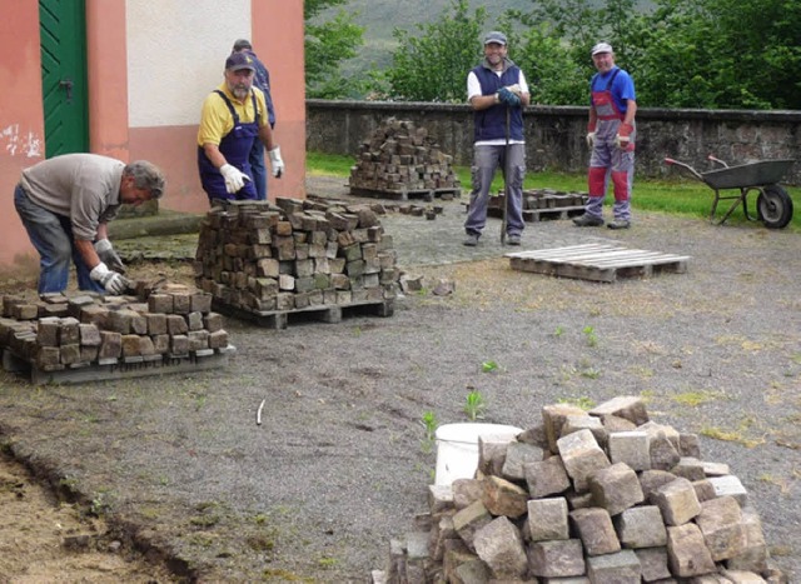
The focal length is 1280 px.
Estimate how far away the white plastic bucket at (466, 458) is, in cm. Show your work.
Endpoints: (435, 431), (522, 431)
Physical size ~ 38.3 cm
Size in the image = 522 - 435 = 87 px
Depth = focal length * physical size / size in the image = 1280 * 38.3 / 87 = 563.5 cm
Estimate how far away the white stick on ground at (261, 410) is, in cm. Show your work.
Endpoints: (262, 399), (258, 425)
Physical size ~ 15.0 cm
Size in the image = sqrt((262 - 258)**2 + (425 - 399)**2) = 26 px
Depth = focal length * physical size / size in the image = 1280 * 15.0 / 26 = 738.5 cm
